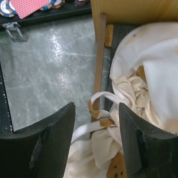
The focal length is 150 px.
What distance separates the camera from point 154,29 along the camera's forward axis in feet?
0.502

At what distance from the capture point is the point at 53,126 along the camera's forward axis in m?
0.090

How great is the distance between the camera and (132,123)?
0.297 ft

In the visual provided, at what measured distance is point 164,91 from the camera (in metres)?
0.144

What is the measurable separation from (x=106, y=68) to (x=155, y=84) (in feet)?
0.443

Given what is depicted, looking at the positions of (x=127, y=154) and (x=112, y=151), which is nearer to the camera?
(x=127, y=154)

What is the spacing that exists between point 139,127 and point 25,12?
0.302 meters

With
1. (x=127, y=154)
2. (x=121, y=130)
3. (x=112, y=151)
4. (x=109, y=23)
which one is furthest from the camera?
(x=109, y=23)

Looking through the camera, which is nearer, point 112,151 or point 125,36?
point 112,151

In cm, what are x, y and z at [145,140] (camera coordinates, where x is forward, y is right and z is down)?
(6.1, 2.5, 2.2)

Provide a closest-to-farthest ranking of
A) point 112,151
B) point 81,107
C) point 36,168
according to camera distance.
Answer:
point 36,168 < point 112,151 < point 81,107

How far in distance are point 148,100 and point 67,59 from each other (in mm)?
185

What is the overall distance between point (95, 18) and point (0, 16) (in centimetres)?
20.4

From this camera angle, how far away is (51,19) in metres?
0.292

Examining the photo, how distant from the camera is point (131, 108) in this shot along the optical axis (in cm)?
19.0

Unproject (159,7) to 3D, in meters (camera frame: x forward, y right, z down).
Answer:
(0.166, 0.085, -0.098)

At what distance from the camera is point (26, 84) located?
306mm

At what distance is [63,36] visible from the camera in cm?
30.1

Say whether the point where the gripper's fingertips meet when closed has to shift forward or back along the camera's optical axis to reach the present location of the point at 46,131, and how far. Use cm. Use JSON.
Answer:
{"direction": "back", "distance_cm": 6.7}

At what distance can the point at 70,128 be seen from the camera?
5.25 inches

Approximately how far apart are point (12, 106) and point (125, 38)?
25.7 cm

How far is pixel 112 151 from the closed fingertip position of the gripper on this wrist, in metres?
0.061

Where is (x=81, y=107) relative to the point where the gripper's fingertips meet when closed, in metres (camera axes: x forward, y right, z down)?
(0.144, -0.022, 0.020)

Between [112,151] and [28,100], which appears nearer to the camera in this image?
[112,151]

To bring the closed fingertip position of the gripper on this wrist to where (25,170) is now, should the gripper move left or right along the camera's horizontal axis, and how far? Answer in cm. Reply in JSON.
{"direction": "left", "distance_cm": 3.6}

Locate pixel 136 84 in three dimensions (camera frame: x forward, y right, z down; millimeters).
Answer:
(185, 62, -6)

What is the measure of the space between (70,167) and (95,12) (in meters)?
0.197
